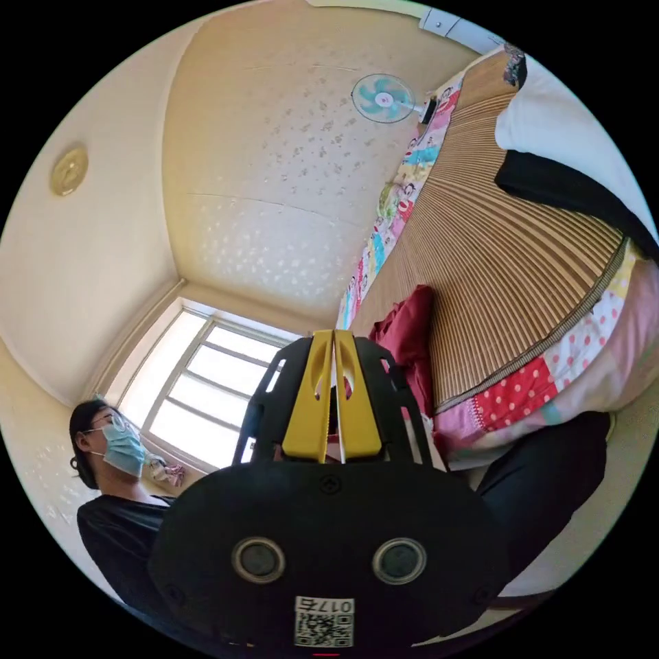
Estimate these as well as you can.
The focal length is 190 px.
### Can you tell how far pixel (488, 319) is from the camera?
24.5 cm.

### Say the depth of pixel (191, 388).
177.3 cm.

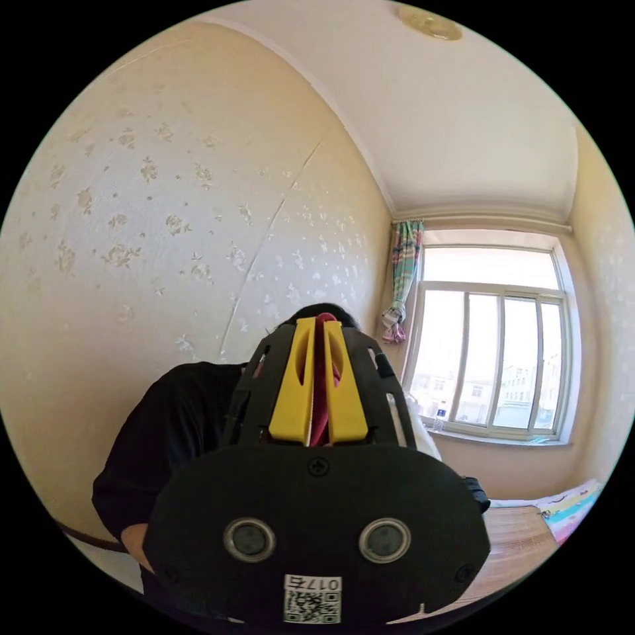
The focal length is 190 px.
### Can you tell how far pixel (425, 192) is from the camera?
144.9 cm.

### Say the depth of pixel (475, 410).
117.2 cm.

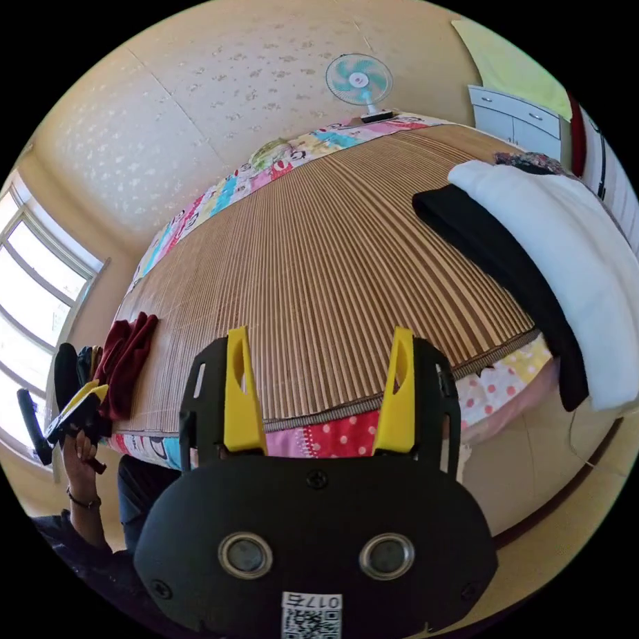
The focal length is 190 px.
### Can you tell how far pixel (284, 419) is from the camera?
19.6 cm.

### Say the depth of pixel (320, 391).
20.1 cm.

